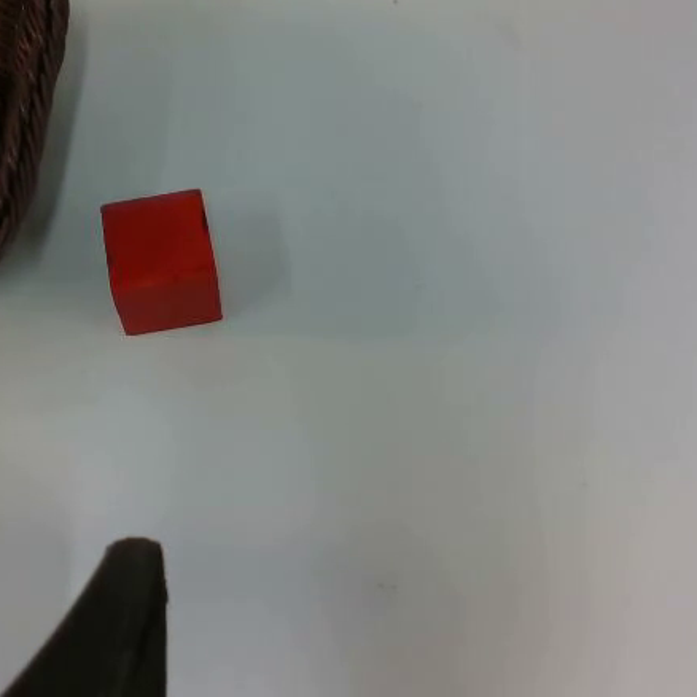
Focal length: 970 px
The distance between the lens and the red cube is 45 cm.
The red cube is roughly 5 cm across.
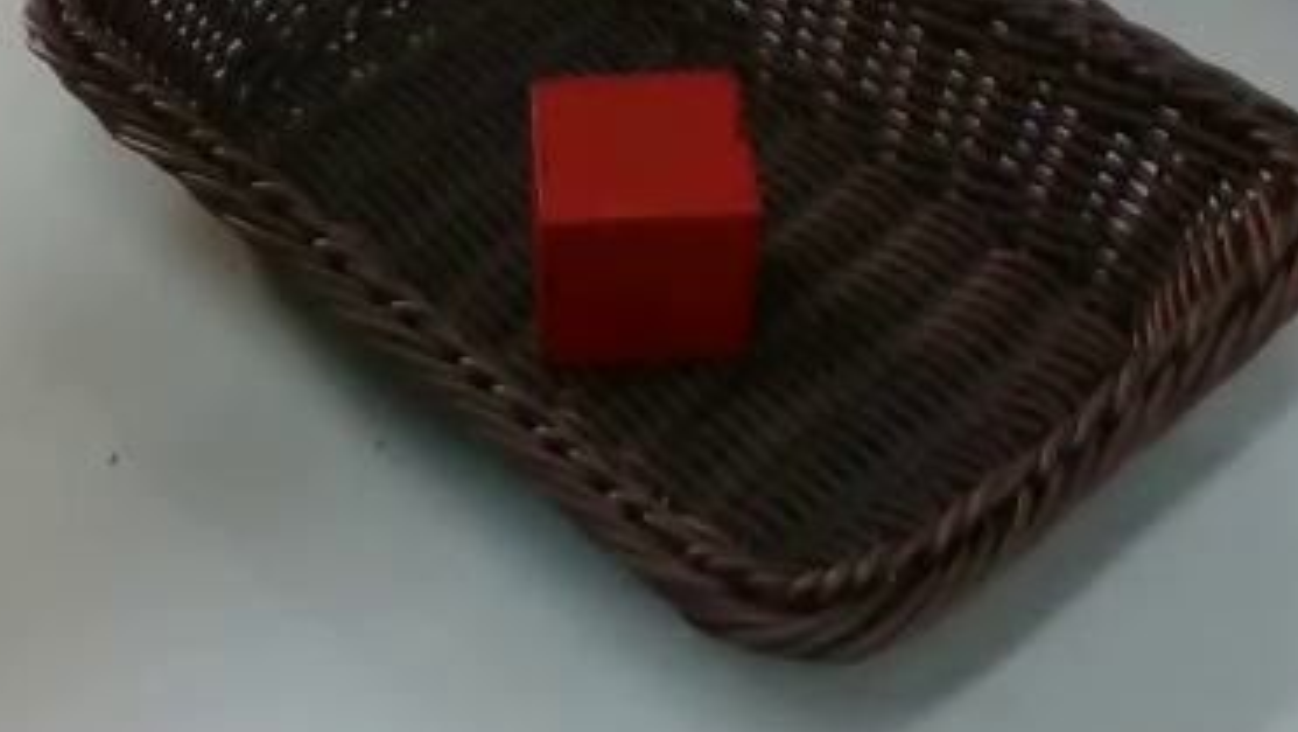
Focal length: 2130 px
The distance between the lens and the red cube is 47 cm.
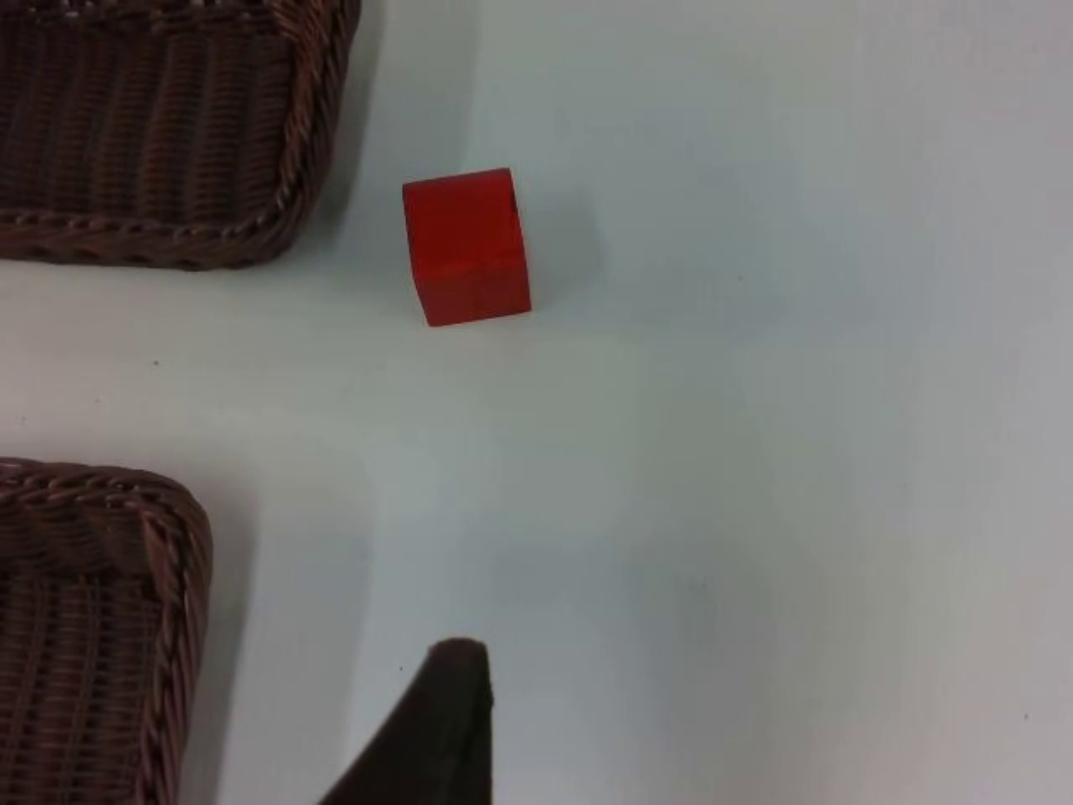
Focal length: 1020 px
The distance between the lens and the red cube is 44 cm.
